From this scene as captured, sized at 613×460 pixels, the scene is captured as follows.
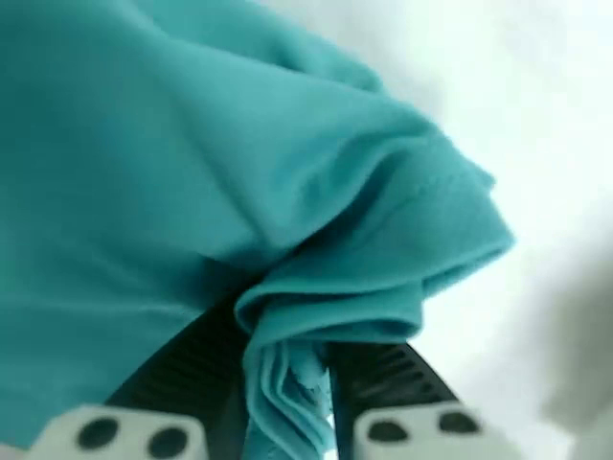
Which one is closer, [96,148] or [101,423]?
[101,423]

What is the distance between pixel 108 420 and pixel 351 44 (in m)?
0.085

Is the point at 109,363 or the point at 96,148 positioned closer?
the point at 96,148

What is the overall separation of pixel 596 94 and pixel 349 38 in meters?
0.054

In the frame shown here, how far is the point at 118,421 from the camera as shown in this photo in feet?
0.242

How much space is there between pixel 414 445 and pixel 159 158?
0.265 feet

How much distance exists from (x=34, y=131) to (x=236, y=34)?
0.178ft

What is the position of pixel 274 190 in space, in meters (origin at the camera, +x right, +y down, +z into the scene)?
(-0.010, -0.009, 0.101)

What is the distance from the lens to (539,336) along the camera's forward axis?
128 millimetres

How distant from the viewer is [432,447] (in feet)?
0.231

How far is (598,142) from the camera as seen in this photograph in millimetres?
98

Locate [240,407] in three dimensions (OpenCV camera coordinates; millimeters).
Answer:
(-17, 39, 96)

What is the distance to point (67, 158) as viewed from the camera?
0.105m

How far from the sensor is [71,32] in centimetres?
9.1

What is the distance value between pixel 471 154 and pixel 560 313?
5.8cm

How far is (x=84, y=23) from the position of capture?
0.090 m

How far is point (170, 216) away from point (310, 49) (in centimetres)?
5.2

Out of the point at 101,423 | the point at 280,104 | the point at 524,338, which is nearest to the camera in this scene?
the point at 101,423

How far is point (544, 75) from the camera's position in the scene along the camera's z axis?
0.092 m

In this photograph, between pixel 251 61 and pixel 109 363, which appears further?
pixel 109 363

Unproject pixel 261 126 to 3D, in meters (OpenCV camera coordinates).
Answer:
(-0.013, -0.023, 0.096)

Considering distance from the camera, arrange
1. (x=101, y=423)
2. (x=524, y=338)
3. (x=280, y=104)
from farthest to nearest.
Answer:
(x=524, y=338)
(x=280, y=104)
(x=101, y=423)

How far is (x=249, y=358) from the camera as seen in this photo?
0.098m
